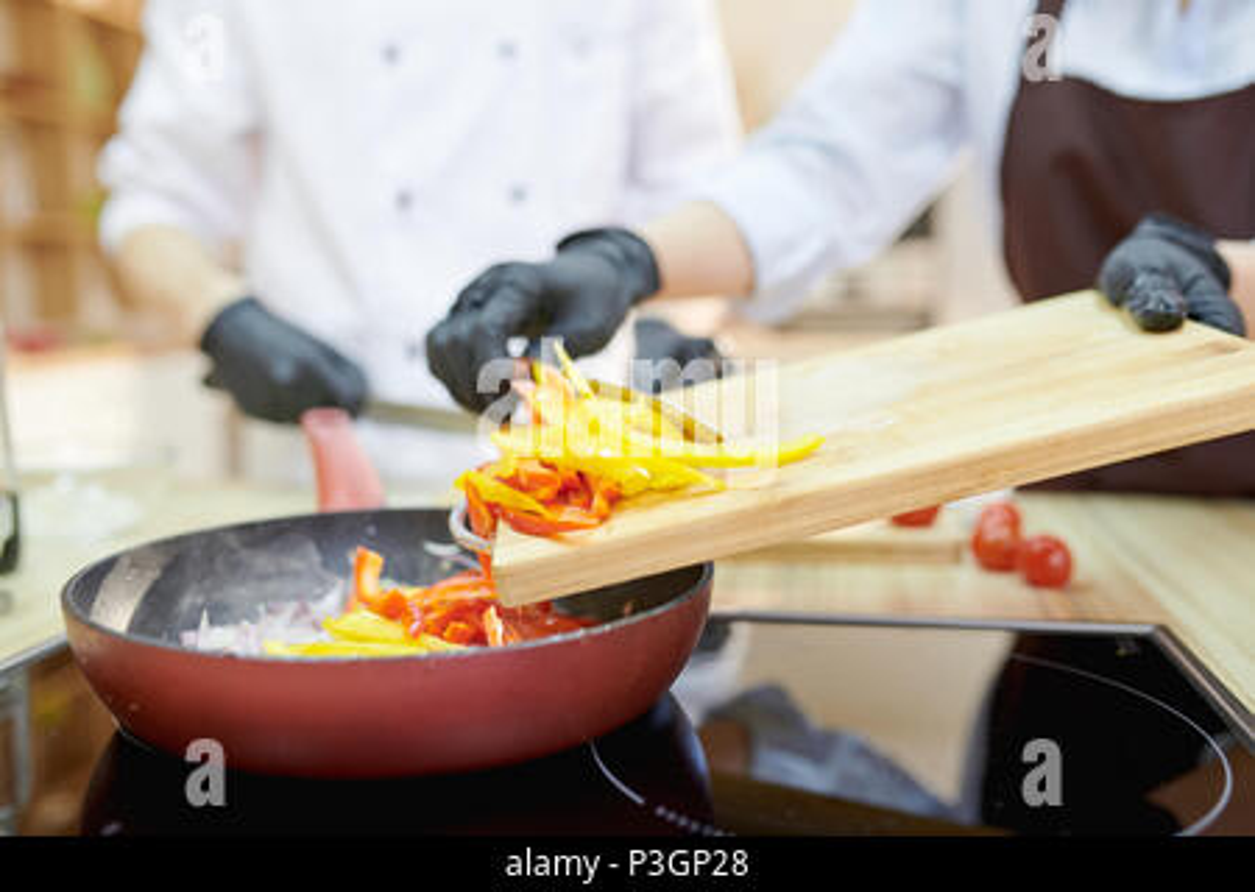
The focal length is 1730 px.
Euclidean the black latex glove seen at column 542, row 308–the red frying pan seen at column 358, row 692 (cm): 38.3
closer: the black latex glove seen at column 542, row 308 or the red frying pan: red frying pan
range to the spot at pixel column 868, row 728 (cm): 75.5
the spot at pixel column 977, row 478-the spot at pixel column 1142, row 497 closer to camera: spot at pixel column 977, row 478
